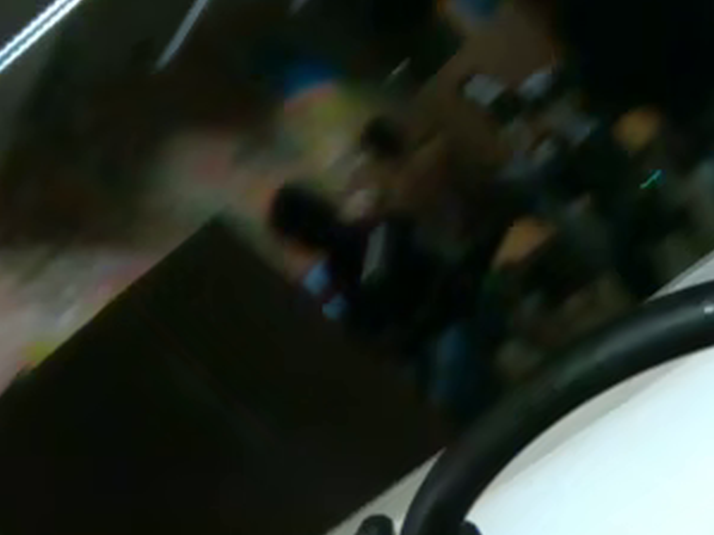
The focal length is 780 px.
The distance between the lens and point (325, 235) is 99.9 in.
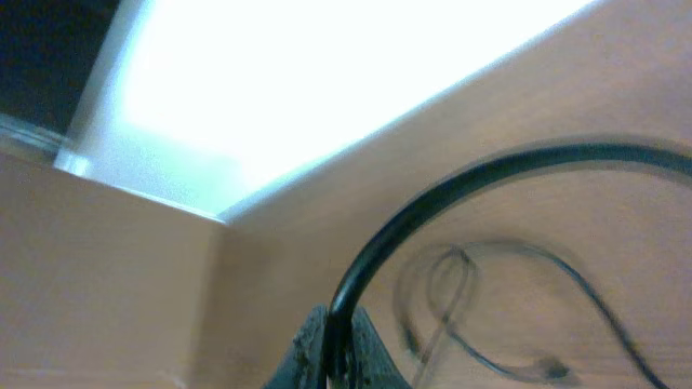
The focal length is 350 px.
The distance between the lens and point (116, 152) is 29.2 in.
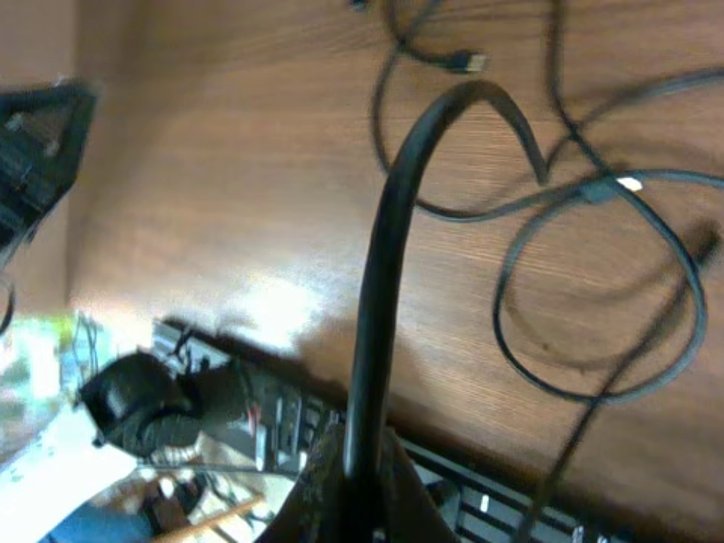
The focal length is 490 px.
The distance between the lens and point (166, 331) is 25.0 in.
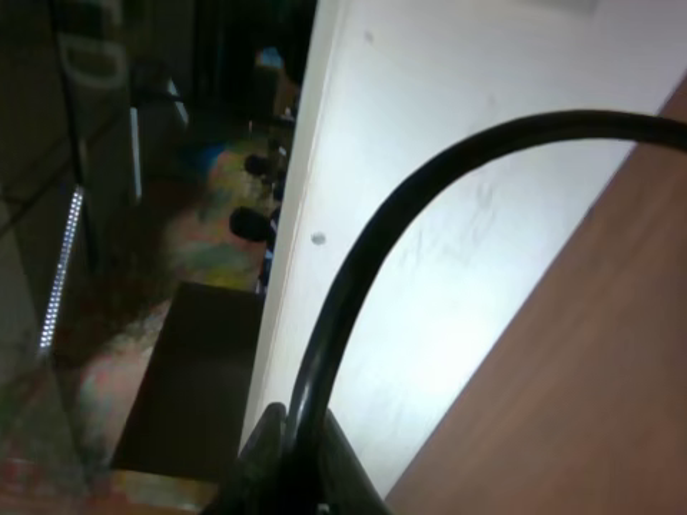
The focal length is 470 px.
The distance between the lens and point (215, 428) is 59.9 in.
